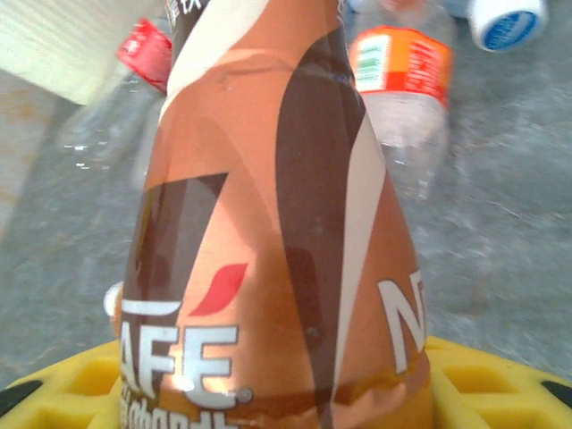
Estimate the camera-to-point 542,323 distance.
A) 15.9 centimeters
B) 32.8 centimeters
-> A
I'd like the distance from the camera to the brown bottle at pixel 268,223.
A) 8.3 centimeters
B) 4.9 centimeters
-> B
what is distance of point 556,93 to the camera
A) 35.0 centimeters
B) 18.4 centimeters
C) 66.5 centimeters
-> B
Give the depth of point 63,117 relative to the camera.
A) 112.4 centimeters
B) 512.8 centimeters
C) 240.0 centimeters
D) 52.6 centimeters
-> D
